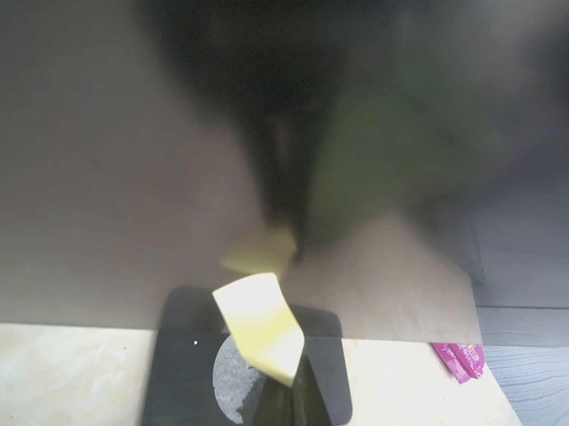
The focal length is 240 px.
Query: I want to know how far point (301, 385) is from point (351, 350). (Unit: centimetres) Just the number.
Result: 34.9
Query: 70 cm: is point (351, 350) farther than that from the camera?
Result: no
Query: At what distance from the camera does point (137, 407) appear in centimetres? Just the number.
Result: 21.3
